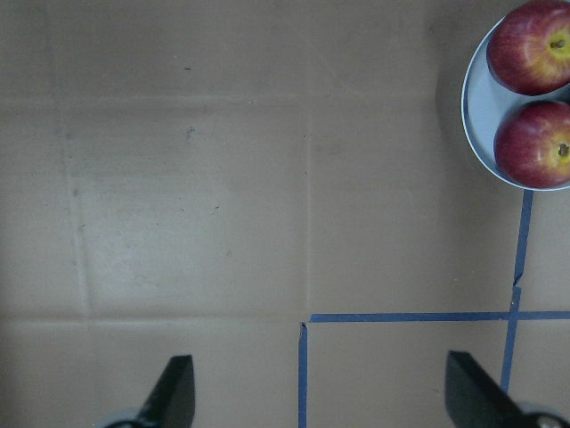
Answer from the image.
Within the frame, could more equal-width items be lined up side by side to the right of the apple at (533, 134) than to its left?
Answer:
no
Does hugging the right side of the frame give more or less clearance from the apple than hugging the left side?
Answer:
less
